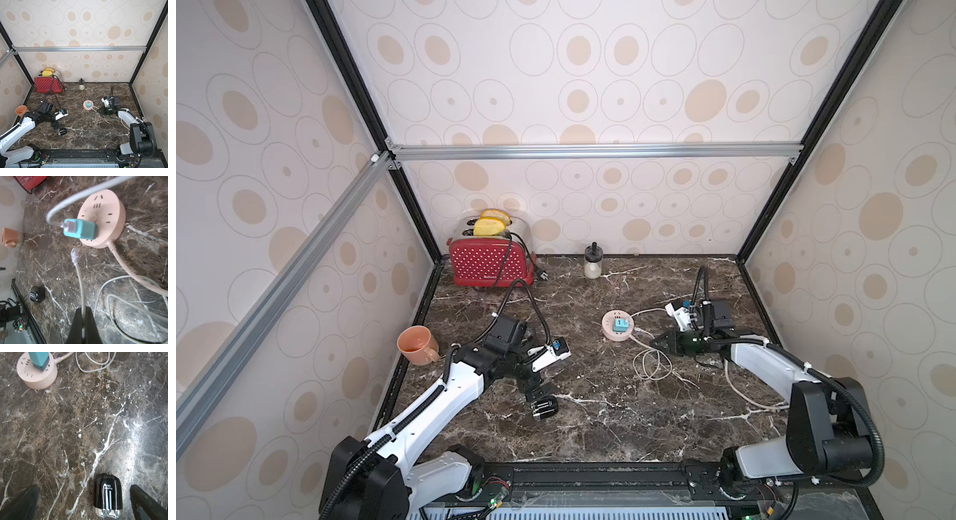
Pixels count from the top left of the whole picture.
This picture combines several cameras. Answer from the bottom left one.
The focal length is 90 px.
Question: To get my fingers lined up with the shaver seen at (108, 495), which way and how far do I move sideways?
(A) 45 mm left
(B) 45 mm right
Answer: (B) 45 mm right

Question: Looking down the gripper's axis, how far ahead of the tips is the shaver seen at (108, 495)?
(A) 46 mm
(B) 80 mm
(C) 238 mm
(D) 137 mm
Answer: (A) 46 mm

